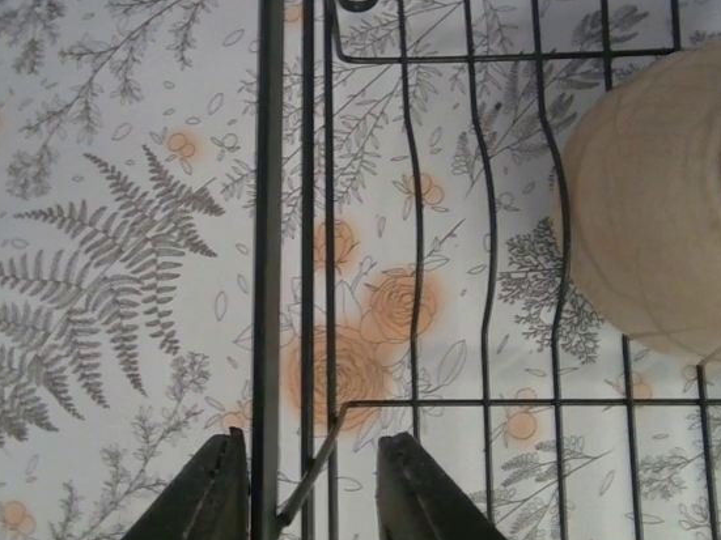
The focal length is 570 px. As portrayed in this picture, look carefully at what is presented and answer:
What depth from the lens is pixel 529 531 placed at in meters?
0.235

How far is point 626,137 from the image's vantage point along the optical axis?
18.6 cm

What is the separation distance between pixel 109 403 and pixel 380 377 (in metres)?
0.118

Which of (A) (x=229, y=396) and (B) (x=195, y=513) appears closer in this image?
(B) (x=195, y=513)

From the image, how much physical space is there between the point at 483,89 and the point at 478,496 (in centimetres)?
17.0

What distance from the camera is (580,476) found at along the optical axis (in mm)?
237

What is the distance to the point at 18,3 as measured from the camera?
253 millimetres

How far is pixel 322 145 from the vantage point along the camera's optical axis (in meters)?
0.248

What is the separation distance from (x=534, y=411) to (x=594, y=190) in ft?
0.314

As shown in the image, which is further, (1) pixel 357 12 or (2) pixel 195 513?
(1) pixel 357 12

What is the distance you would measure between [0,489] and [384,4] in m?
0.274

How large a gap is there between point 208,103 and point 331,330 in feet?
0.379

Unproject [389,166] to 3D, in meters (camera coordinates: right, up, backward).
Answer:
(0.012, 0.045, -0.247)

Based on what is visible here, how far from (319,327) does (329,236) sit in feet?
0.128

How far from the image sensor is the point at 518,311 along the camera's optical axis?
242mm

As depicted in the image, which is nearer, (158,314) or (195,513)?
(195,513)

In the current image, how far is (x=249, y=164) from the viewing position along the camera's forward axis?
24.7cm

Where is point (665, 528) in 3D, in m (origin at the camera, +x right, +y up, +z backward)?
(0.119, -0.101, -0.236)

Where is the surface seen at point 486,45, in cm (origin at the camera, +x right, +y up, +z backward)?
(5.4, 9.9, -25.2)

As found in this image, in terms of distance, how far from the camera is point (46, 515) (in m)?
0.233

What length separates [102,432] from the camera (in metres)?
0.236
